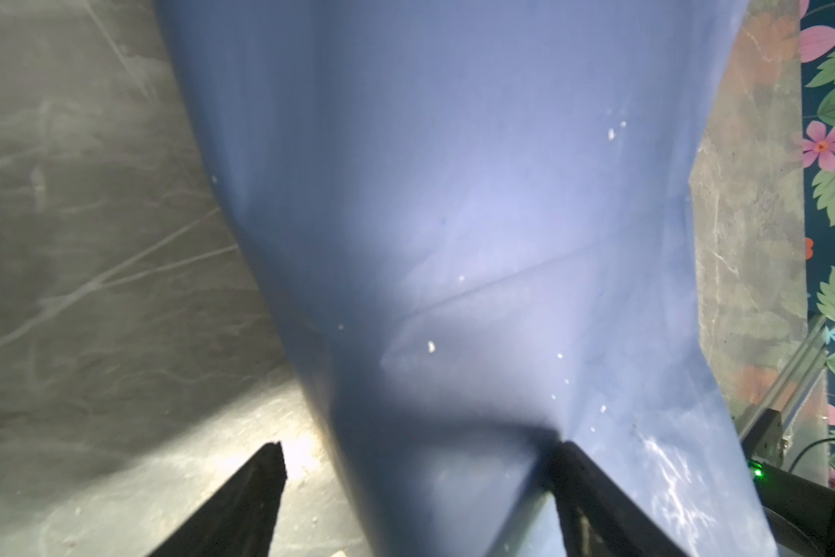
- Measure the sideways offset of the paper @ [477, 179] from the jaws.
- To be in line with the paper @ [477, 179], the fingertips should slide 10 mm to the right.
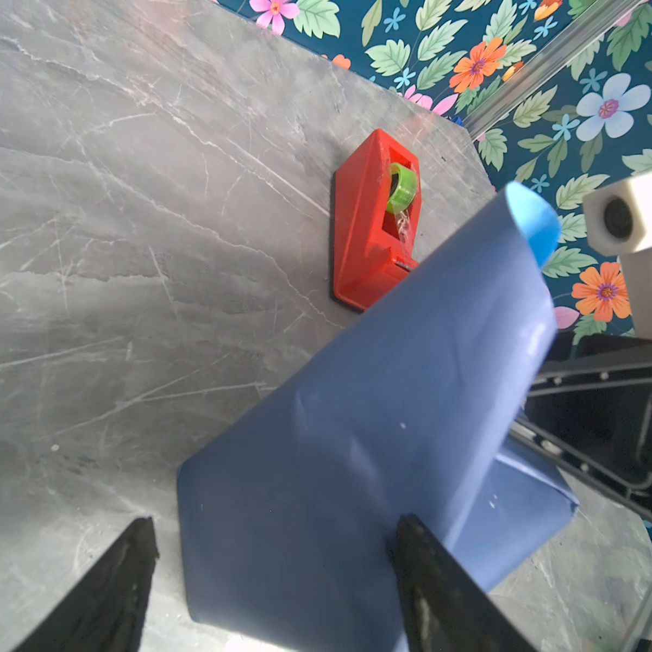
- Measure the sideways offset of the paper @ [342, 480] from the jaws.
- To be in line with the paper @ [342, 480], the fingertips should slide 19 mm to the right.
